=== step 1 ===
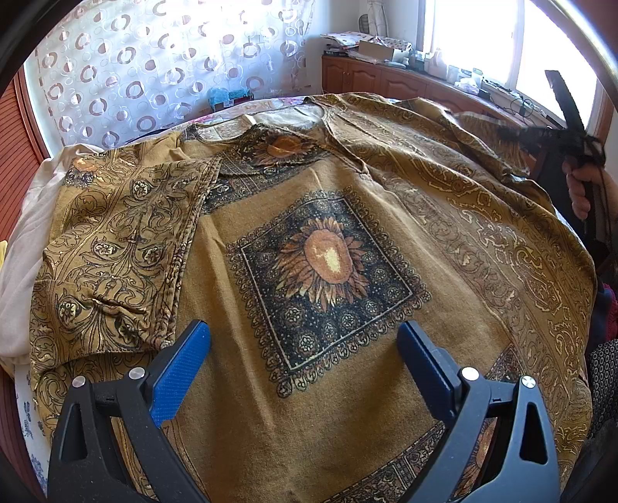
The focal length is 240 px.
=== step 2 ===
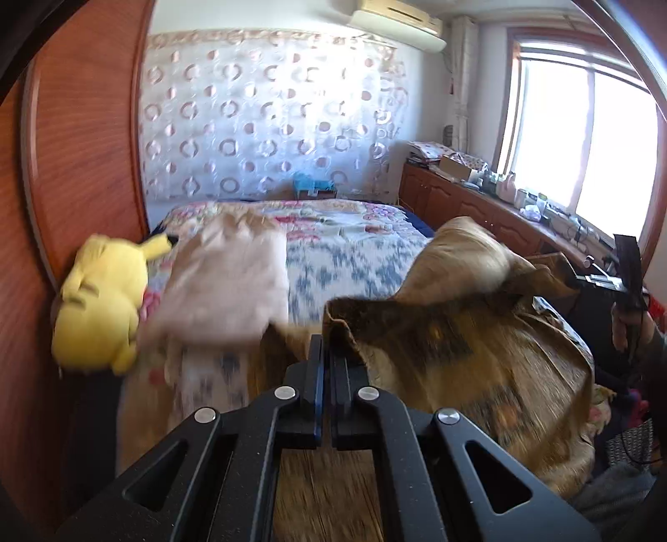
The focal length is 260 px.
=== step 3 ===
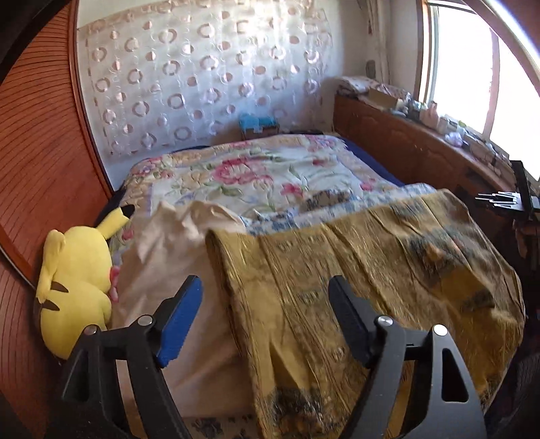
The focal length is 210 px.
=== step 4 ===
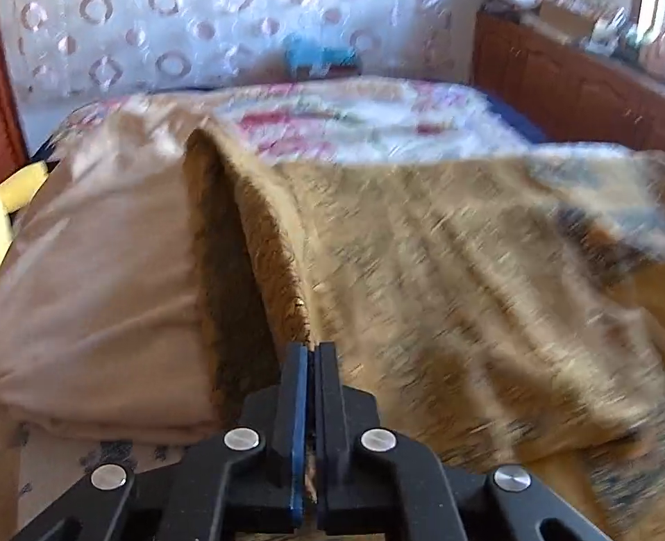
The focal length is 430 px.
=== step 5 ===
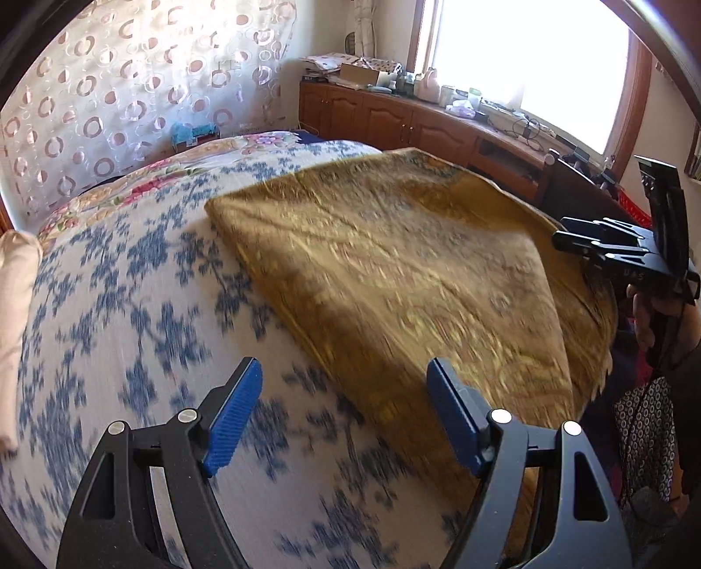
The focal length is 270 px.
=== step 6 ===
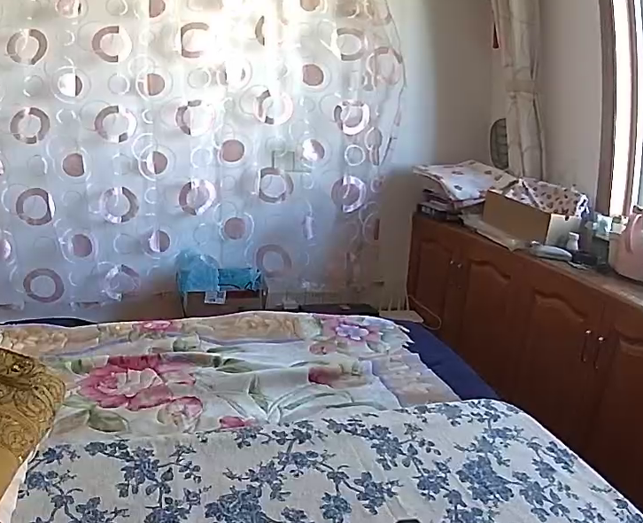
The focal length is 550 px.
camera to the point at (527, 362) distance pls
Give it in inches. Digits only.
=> 66
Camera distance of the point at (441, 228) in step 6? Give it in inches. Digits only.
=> 83
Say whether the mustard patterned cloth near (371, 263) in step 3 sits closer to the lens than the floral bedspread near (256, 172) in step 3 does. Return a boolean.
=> true
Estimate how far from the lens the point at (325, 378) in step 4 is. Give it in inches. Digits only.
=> 4
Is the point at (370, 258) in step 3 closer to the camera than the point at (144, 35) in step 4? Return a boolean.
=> true
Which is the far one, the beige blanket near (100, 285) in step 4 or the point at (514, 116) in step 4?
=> point at (514, 116) in step 4
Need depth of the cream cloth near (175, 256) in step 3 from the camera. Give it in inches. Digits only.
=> 8
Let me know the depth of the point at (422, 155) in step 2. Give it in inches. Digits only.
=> 71
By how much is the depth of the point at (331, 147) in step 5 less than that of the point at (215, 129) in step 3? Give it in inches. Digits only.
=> 48
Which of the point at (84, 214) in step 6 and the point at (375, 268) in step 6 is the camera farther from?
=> point at (375, 268) in step 6
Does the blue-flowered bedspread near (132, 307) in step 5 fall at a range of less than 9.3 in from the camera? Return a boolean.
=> true
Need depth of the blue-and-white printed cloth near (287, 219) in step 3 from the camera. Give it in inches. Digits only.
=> 11
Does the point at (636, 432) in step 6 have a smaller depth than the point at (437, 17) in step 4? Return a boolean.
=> true
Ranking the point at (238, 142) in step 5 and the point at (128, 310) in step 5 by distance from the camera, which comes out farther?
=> point at (238, 142) in step 5
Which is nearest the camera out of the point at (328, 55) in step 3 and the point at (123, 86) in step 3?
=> point at (123, 86) in step 3
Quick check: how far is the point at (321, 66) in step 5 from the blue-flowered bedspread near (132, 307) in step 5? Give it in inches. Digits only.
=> 73
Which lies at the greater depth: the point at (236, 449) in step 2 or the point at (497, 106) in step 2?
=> point at (497, 106) in step 2
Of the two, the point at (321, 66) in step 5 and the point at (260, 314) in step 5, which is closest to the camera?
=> point at (260, 314) in step 5
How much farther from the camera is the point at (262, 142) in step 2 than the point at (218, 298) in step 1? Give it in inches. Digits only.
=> 60
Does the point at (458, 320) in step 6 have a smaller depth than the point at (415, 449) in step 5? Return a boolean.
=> false
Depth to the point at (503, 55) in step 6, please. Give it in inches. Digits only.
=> 80
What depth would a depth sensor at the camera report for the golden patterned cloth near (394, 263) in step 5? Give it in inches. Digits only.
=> 7
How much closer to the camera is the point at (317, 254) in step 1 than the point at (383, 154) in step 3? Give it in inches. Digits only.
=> 51
